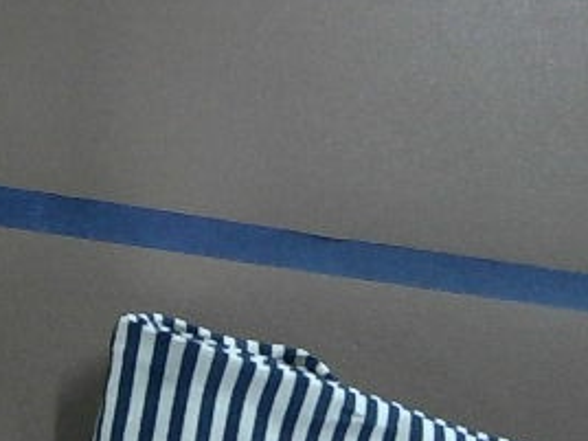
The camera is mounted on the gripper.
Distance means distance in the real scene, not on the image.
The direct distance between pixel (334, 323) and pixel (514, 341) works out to 0.05 m.
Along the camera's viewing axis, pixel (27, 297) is 0.24 m out.
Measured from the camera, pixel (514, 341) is 0.27 m away.
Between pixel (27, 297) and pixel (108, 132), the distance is 0.05 m.
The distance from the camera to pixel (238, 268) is 0.25 m.
